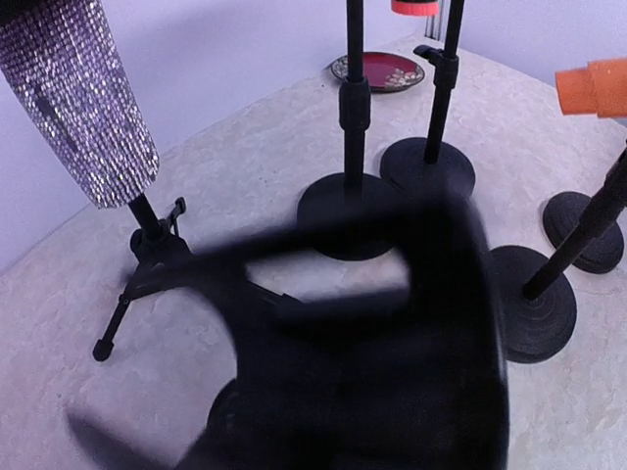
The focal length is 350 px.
To keep clear of the glitter microphone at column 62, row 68, should the operator jog the gripper to the left or right, as seen in the camera image?

right

For the quickest grab of the glitter microphone, should the gripper parked at the right or left edge of the picture be used?

left

